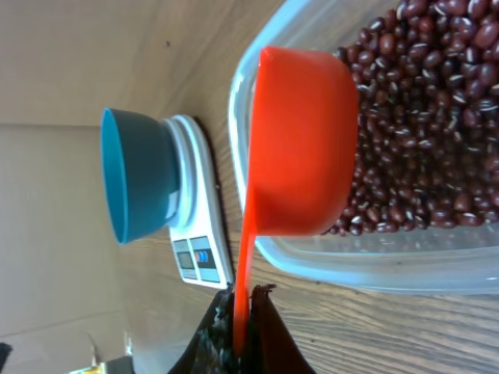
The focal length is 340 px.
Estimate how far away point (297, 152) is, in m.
0.09
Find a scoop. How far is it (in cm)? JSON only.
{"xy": [303, 143], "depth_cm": 9.2}
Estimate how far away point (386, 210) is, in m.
0.16
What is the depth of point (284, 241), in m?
0.18
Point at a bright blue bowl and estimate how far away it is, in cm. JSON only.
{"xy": [141, 180], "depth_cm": 35.0}
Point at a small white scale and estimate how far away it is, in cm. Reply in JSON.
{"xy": [197, 224], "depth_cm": 40.1}
